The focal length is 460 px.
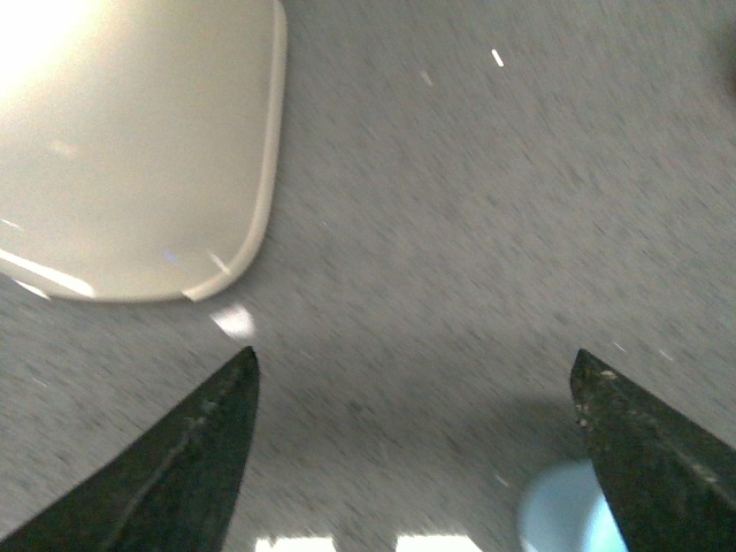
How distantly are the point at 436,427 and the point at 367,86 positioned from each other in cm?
24.3

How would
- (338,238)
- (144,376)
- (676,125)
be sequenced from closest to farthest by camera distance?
(144,376) → (338,238) → (676,125)

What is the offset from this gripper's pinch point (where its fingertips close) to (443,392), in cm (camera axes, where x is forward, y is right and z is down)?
(14.6, 3.1, 4.1)

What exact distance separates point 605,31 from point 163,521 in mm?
461

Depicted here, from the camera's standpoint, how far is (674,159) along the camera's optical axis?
1.061 feet

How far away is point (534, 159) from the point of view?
1.048ft

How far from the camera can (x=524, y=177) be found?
12.29 inches

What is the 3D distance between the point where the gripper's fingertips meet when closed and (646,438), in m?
0.045

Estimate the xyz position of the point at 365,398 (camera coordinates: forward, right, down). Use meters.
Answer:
(0.246, -0.001, 0.062)

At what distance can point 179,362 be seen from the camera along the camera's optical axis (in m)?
0.250

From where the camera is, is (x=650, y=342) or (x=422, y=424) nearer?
(x=422, y=424)

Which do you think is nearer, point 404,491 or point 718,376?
point 404,491

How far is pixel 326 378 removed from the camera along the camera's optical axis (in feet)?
0.818

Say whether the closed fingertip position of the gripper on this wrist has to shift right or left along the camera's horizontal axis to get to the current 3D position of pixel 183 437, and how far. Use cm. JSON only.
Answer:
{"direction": "left", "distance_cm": 3.9}

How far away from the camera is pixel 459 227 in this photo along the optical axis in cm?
29.3

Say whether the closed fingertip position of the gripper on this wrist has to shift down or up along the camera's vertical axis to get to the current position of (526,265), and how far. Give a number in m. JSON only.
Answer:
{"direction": "up", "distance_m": 0.029}

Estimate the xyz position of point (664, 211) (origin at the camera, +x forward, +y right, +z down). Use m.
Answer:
(0.303, 0.198, -0.048)

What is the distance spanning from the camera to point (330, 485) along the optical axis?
0.744 feet

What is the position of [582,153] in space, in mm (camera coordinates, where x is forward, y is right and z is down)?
(323, 152, -92)

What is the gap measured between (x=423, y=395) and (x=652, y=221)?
19.4cm

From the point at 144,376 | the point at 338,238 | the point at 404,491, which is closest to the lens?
the point at 404,491

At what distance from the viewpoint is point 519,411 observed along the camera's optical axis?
0.244 m

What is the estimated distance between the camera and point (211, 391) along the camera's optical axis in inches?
3.30

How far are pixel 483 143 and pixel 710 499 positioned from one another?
0.291 m

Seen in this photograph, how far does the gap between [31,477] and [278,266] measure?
163 mm

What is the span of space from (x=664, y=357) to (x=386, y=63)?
0.902ft

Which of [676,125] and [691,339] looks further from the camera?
[676,125]
